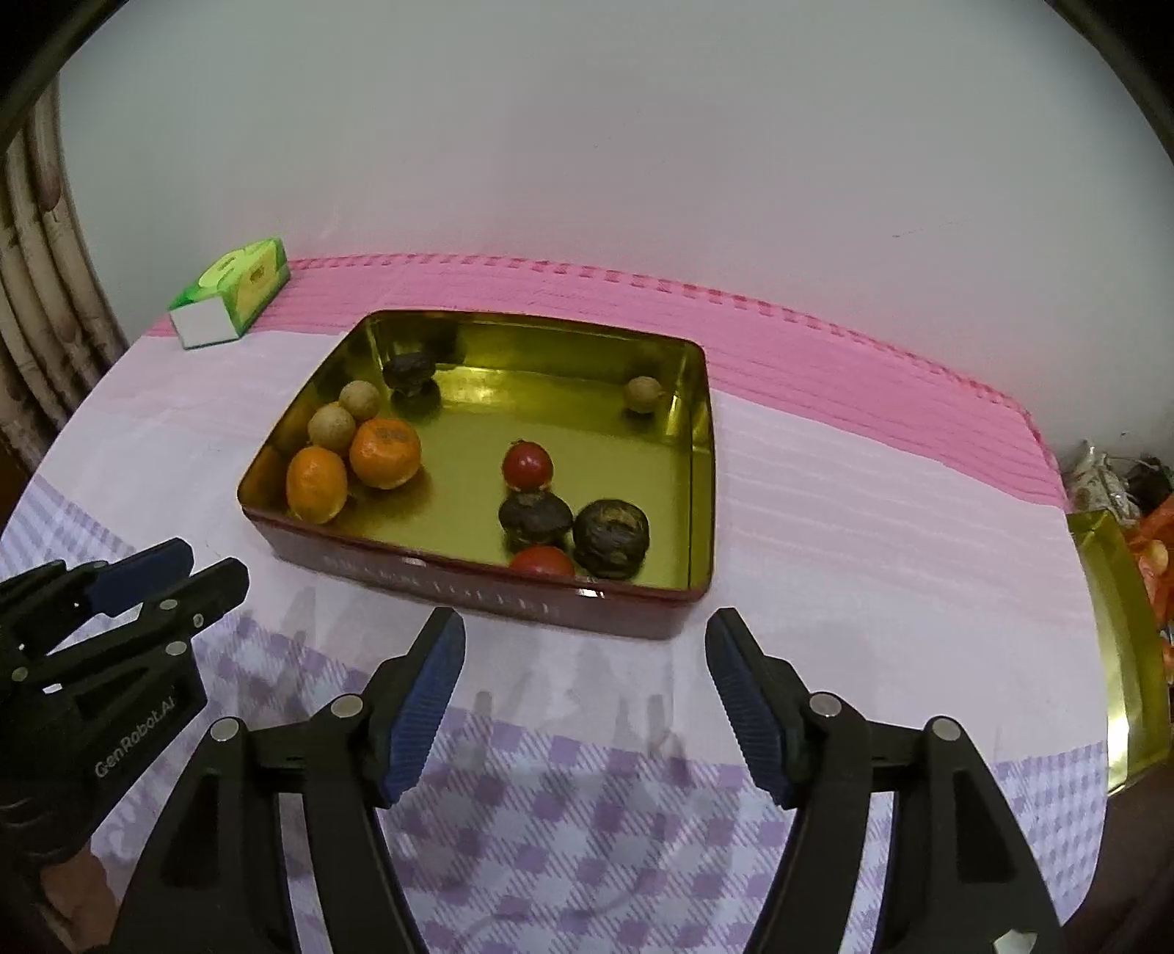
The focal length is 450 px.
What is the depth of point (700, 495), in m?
0.230
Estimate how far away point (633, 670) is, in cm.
19.9
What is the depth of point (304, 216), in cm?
39.9
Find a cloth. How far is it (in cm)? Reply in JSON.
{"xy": [894, 548], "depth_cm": 24.6}
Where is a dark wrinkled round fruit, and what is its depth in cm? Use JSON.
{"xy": [609, 528], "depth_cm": 21.4}
